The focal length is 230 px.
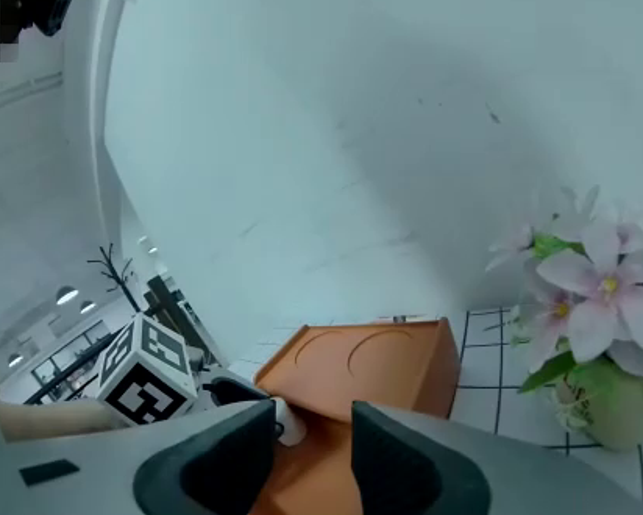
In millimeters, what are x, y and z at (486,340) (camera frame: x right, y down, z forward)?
(225, 108, 270)

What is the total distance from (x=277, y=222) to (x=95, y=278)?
524.5 centimetres

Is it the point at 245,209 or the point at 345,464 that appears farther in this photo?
the point at 245,209

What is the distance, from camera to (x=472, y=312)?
0.34m

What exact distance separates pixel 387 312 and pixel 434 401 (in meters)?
0.27

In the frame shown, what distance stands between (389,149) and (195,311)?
4.591 ft

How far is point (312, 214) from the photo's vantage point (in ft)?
1.55

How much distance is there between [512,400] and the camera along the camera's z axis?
0.18m

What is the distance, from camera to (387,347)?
0.26 m

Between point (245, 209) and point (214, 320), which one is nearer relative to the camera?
point (245, 209)

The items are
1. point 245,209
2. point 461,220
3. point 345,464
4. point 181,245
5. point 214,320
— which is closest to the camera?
point 345,464

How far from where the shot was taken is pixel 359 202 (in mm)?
401

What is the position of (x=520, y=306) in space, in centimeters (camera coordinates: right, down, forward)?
(29.2, 6.4, 28.2)

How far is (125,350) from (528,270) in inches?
18.68

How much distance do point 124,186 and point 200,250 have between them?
913 mm

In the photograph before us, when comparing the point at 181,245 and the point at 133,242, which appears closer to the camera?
the point at 181,245

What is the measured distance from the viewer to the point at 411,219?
1.177 ft

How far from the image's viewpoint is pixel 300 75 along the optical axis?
0.35 meters

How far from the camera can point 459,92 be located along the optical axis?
246 mm

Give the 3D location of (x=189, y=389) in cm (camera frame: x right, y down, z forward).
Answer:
(-10.9, 10.6, 15.9)

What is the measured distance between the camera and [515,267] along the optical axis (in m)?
0.29

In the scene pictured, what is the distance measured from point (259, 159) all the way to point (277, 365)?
414mm

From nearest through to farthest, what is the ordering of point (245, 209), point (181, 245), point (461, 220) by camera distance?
1. point (461, 220)
2. point (245, 209)
3. point (181, 245)
